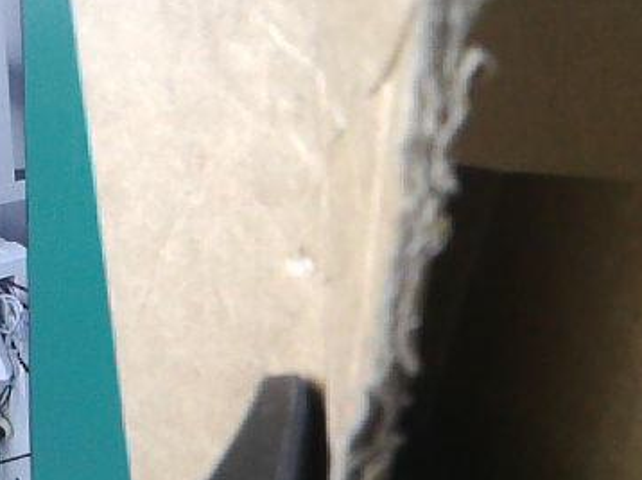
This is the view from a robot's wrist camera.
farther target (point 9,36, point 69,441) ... Point 9,36.
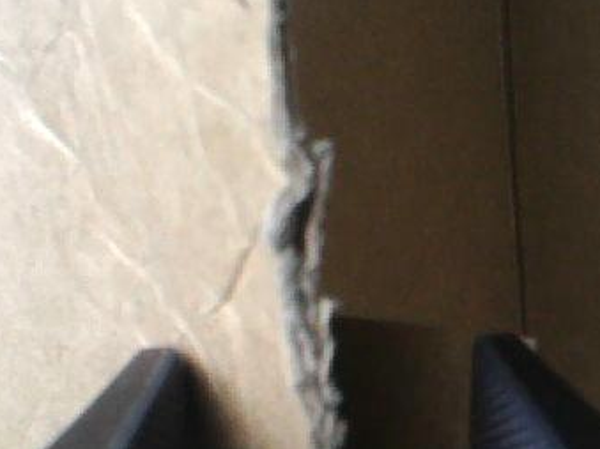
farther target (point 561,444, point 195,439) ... Point 195,439.
